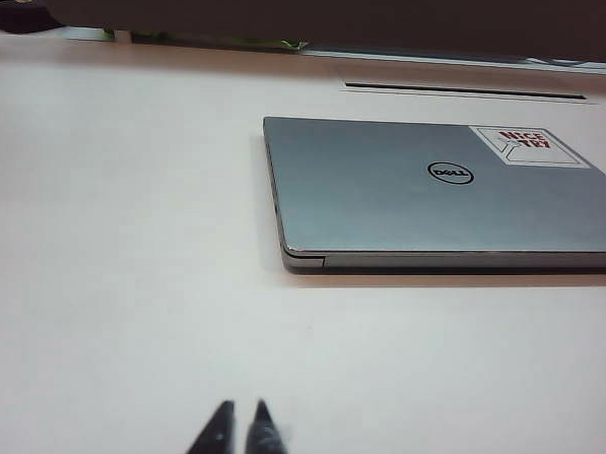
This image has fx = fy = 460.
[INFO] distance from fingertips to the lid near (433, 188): 33.3 centimeters
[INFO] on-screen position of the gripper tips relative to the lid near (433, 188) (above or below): below
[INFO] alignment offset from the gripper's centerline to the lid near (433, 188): 12.8 centimeters right / 7.6 centimeters down
